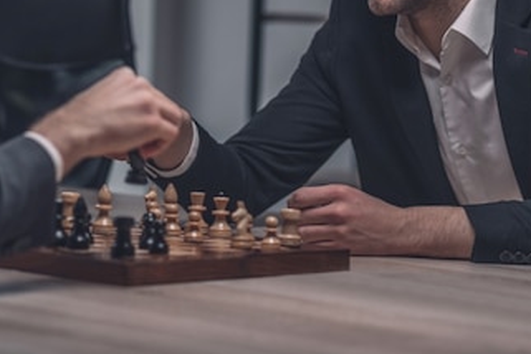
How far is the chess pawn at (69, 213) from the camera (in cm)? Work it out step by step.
Endpoints: (67, 190), (67, 236)
True span ≈ 5.8 cm
Span in pixels = 236 - 190 = 46 px
Focal length ≈ 1700 px
Distance from the camera = focal length · true span / span in pixels = 1700 · 5.8 / 46 = 214.3 cm
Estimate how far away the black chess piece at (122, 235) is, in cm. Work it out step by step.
Endpoints: (122, 216), (122, 259)
True span ≈ 5.2 cm
Span in pixels = 259 - 216 = 43 px
Distance from the camera = focal length · true span / span in pixels = 1700 · 5.2 / 43 = 205.6 cm
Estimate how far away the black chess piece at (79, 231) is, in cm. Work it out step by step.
Endpoints: (82, 217), (82, 250)
True span ≈ 3.9 cm
Span in pixels = 250 - 217 = 33 px
Distance from the camera = focal length · true span / span in pixels = 1700 · 3.9 / 33 = 200.9 cm
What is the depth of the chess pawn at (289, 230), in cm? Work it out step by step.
Endpoints: (289, 207), (290, 248)
True span ≈ 5.2 cm
Span in pixels = √((290 - 289)² + (248 - 207)²) = 41 px
Distance from the camera = focal length · true span / span in pixels = 1700 · 5.2 / 41 = 215.6 cm
